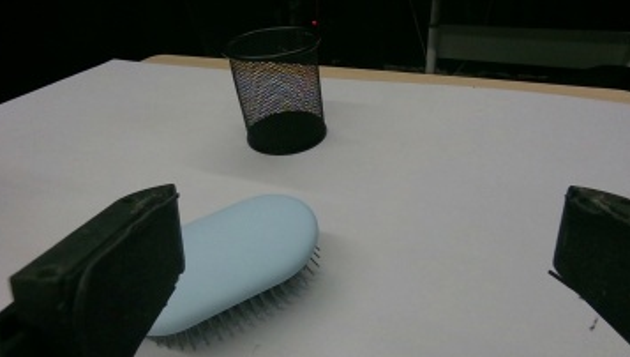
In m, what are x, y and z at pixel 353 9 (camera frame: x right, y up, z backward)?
(0.189, 0.817, -1.836)

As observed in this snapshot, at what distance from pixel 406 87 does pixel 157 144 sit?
29.8 cm

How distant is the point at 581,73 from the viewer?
97.2 centimetres

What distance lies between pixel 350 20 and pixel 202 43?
0.733 metres

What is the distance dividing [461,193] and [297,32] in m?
0.215

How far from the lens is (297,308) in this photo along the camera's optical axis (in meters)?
0.229

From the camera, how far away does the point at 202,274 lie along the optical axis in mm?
202

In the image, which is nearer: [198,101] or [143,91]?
[198,101]

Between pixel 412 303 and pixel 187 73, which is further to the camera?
pixel 187 73

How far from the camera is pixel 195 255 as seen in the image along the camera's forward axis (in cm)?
21.4

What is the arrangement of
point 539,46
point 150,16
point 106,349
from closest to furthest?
point 106,349, point 150,16, point 539,46

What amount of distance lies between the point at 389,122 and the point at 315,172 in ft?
0.370

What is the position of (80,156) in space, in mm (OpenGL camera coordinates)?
(-241, 23, -404)

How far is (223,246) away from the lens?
8.44 inches

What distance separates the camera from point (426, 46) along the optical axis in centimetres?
185.1

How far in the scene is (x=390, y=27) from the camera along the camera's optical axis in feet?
6.033

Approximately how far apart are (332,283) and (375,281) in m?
0.026

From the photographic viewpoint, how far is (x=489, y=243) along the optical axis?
0.255 m

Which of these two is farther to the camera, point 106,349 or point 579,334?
point 579,334

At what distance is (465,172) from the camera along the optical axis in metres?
0.322

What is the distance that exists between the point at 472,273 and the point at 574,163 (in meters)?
0.165

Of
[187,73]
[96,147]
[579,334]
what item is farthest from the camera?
[187,73]

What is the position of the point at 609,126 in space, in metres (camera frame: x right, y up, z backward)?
(0.290, 0.051, -0.361)
